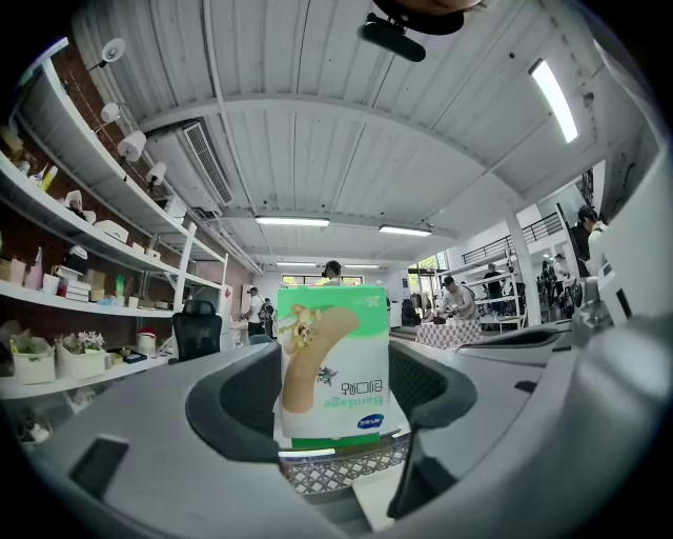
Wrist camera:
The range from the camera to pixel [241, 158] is 1.60m.
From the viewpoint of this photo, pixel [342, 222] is 2.91m away.
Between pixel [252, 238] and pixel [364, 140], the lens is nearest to pixel [364, 140].
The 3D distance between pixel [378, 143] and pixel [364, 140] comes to 0.17m.
